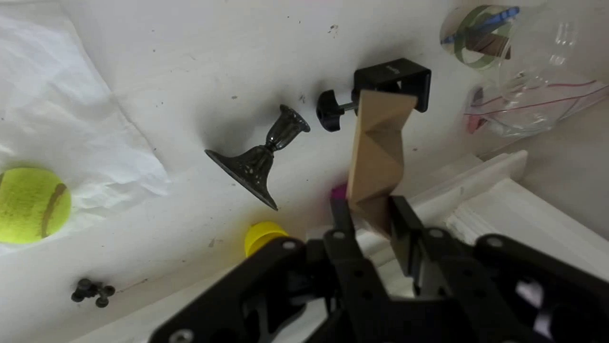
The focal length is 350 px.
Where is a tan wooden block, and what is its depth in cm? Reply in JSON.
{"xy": [378, 152], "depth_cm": 15.6}
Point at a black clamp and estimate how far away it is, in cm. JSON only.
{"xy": [393, 76], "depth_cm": 37.3}
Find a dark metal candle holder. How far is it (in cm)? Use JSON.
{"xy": [257, 164], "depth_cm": 35.3}
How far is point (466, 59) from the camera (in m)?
0.404
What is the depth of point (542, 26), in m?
0.366
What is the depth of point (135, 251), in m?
0.414
